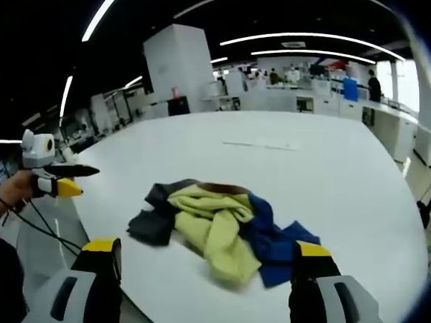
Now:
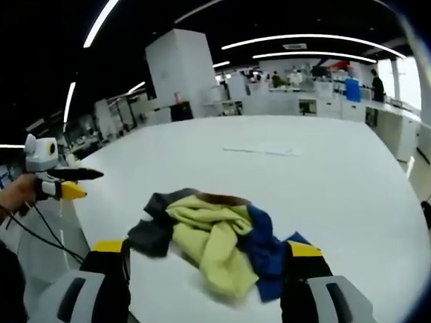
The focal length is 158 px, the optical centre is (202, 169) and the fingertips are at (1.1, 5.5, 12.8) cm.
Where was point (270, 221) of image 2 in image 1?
[271, 209]
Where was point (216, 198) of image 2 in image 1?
[217, 187]
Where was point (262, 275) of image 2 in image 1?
[265, 261]
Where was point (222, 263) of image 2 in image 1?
[226, 249]
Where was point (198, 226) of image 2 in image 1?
[200, 215]
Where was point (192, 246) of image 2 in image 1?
[195, 234]
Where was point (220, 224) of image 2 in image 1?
[222, 212]
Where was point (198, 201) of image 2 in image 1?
[200, 190]
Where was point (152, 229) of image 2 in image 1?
[154, 219]
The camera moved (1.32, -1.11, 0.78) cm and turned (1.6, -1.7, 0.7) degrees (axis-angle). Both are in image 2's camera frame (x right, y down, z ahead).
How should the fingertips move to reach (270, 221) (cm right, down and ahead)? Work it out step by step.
Same point in image 1: (271, 209)
Lens distortion: too large to triangulate
Depth by eye ~ 22.0 cm
Right of the camera ~ 10.5 cm
Down from the camera ~ 8.0 cm
From the fingertips = (right, down, depth) - fingertips = (10.5, 8.0, 22.0) - (1.1, 5.5, 12.8) = (9.4, 2.5, 9.2) cm
Between the fingers? no
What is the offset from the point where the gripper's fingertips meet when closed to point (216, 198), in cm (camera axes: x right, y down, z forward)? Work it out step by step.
Same point in image 1: (217, 187)
Lens distortion: small
Without the rotation = (217, 187) rotated by (-1.6, 1.7, -0.7) degrees = (222, 191)
Disparity in y = 191 - 198 = -7 px, too small to triangulate
Depth by eye ~ 29.0 cm
Right of the camera = (x - centre x) * depth / focal length = (216 - 202) * 29.0 / 158 = 2.6 cm
Down from the camera = (y - centre y) * depth / focal length = (198 - 169) * 29.0 / 158 = 5.3 cm
From the fingertips = (right, down, depth) - fingertips = (2.6, 5.3, 29.0) - (1.1, 5.5, 12.8) = (1.5, -0.2, 16.2) cm
Between the fingers? no
